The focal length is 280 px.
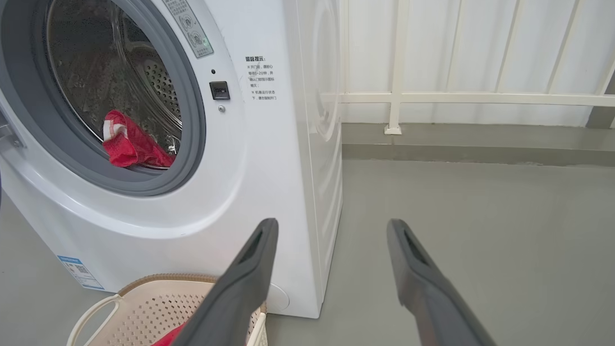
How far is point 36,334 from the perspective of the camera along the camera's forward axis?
590mm

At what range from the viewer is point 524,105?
1110 millimetres

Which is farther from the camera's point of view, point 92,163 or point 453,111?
point 453,111

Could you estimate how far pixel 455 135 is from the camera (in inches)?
43.81

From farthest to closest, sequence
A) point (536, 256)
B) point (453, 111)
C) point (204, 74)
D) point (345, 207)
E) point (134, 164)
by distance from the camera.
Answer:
point (453, 111) > point (345, 207) > point (536, 256) > point (134, 164) > point (204, 74)

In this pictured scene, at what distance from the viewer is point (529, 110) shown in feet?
3.670

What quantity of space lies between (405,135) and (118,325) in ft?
3.553

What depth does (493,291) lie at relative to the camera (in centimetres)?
55.5

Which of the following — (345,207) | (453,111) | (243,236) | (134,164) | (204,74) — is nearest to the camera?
(204,74)

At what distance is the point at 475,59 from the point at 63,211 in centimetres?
129.0

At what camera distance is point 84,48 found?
550mm

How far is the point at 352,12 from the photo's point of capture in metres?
1.000

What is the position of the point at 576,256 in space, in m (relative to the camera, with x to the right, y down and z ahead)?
(0.641, 0.199, 0.600)

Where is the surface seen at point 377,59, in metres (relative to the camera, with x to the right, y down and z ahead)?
(0.268, -0.439, 1.062)

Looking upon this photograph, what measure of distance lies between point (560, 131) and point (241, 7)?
4.473ft

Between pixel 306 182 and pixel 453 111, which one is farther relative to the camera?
pixel 453 111

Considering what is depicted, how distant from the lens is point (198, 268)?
1.681 ft

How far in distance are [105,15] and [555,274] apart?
1.128 m

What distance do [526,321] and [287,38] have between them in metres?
0.646

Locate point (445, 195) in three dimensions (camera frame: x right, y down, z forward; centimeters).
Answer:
(44.2, 7.3, 86.4)

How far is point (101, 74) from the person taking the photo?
603 millimetres

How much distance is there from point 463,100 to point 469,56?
6.38 inches

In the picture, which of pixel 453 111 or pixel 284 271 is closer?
pixel 284 271
